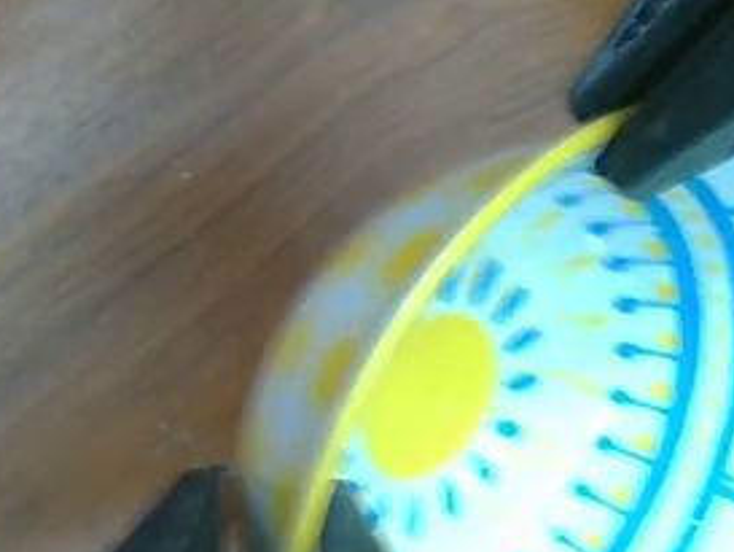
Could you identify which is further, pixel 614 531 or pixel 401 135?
pixel 401 135

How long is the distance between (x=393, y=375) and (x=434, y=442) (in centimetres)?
1.7

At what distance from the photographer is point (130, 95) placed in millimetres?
273

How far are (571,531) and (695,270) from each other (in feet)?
0.177

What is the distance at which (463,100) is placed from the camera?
302 millimetres

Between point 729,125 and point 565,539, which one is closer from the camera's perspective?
point 729,125

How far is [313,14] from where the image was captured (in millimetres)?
289

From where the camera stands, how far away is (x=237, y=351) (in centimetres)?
27.8

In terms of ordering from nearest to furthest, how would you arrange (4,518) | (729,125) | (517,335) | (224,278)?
(729,125)
(517,335)
(4,518)
(224,278)

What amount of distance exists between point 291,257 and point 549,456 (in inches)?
4.39

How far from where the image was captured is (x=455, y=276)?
175 millimetres

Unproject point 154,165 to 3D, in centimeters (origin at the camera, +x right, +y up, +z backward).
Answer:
(-5.6, 2.9, -27.4)

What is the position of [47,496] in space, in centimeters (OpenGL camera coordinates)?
(-8.2, -5.6, -26.1)

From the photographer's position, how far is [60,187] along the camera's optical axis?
0.266m

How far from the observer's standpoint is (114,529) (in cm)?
26.6

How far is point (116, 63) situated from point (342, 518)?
0.601 ft

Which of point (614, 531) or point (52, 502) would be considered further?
point (52, 502)

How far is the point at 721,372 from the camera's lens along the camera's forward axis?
18.3 centimetres

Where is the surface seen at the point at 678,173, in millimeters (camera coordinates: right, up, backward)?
(36, 12, -122)

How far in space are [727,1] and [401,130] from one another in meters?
0.193

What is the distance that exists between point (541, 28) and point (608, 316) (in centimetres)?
14.8

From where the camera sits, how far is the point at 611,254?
17.9 cm

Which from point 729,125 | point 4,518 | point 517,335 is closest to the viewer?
point 729,125
